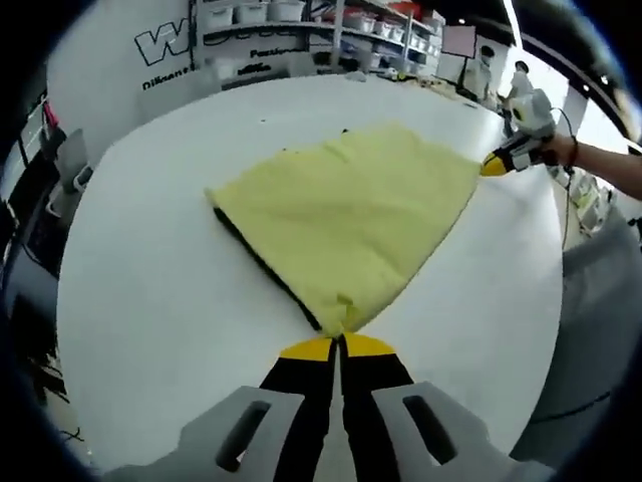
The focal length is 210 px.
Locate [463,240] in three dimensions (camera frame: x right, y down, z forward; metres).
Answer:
(0.145, 0.000, 0.191)

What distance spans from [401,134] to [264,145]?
239mm

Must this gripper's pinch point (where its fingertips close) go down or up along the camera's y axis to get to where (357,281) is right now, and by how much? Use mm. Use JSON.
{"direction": "up", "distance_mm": 22}

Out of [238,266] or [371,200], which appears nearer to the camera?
[238,266]

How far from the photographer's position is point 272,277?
160 millimetres

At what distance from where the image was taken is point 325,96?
1.685ft

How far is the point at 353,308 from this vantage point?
0.135 metres

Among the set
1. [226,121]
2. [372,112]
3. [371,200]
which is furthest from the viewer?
[372,112]

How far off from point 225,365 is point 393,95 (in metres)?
0.860

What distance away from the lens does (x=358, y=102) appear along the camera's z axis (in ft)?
1.591

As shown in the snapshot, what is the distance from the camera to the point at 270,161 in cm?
25.0

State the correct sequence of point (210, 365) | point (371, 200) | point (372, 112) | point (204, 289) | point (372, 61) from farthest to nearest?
point (372, 61) → point (372, 112) → point (371, 200) → point (204, 289) → point (210, 365)

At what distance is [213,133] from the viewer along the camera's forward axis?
0.343 m

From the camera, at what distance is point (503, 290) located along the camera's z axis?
153 mm

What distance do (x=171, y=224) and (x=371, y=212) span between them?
0.214m

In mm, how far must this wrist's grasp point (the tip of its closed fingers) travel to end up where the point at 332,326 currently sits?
7

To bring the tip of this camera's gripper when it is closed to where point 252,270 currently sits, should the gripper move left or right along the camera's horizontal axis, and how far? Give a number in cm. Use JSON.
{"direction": "left", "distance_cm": 5.7}

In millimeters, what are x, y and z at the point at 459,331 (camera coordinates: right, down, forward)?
(105, 72, 132)

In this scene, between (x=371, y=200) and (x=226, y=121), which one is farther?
(x=226, y=121)

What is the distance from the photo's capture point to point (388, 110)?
0.459 metres

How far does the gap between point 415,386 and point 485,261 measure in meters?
0.179

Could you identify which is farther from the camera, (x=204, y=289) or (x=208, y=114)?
(x=208, y=114)

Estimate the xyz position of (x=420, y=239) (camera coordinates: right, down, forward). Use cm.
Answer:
(8.6, -0.1, 18.1)

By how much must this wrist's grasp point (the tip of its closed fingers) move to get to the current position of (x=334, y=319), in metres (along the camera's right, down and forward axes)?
(0.008, 0.000, 0.005)

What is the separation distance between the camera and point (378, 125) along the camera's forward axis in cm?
37.4

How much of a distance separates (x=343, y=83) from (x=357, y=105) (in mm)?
394

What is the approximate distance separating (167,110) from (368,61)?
2.847 metres
